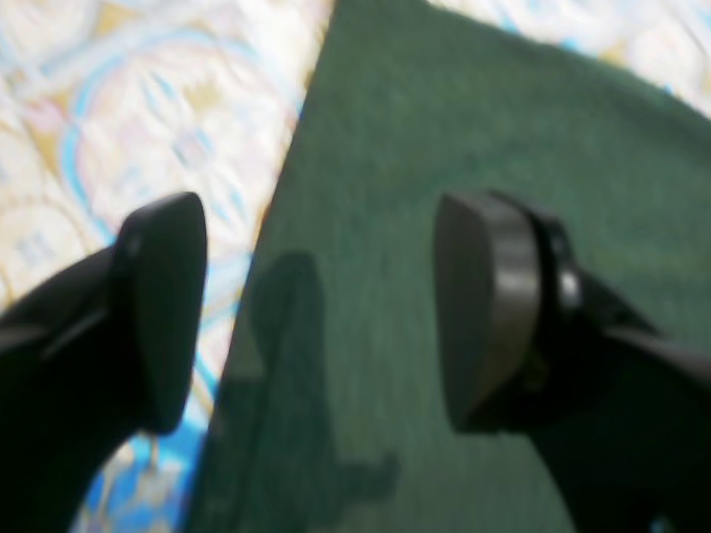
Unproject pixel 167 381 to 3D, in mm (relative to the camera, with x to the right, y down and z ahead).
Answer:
(-31, 19, 94)

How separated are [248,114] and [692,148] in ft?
0.633

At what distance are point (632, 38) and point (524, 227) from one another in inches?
8.35

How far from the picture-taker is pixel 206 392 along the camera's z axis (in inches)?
7.93

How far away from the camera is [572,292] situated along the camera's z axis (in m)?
0.080

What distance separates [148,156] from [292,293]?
71mm

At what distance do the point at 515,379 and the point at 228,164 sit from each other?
15.1 centimetres

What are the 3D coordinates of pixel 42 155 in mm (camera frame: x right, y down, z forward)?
(-109, -39, 193)

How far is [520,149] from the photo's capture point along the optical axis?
0.234 metres

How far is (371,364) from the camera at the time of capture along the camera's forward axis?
0.707ft

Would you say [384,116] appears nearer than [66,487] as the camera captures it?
No

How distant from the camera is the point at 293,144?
21.3 cm

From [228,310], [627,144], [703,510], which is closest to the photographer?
[703,510]

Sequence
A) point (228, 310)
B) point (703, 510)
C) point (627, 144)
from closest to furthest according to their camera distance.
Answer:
1. point (703, 510)
2. point (228, 310)
3. point (627, 144)

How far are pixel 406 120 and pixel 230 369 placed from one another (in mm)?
116

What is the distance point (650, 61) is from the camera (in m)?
0.251

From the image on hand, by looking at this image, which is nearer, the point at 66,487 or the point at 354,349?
the point at 66,487

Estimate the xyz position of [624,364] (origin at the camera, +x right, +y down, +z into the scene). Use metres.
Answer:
(0.034, 0.012, 0.073)

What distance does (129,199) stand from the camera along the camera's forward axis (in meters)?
0.199

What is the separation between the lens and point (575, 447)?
8.3cm

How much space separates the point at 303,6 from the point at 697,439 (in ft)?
0.669

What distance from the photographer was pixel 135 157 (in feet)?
0.657

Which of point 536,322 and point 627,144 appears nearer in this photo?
point 536,322
